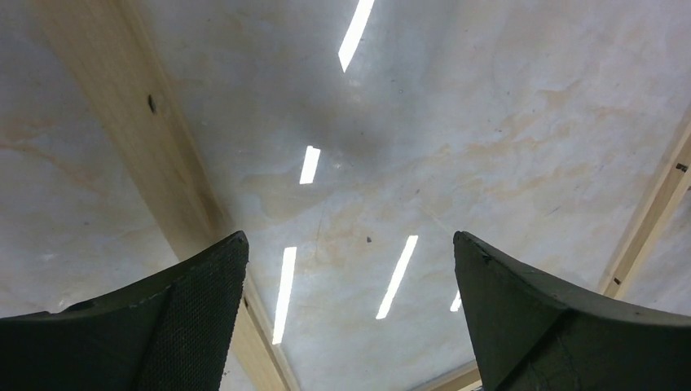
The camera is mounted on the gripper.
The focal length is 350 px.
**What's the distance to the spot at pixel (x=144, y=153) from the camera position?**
125 millimetres

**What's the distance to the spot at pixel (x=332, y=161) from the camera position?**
156 millimetres

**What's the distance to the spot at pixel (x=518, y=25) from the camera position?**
152 millimetres

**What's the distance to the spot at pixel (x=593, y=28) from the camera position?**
167 millimetres

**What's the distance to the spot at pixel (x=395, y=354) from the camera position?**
275 millimetres

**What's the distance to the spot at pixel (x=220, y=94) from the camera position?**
125 millimetres

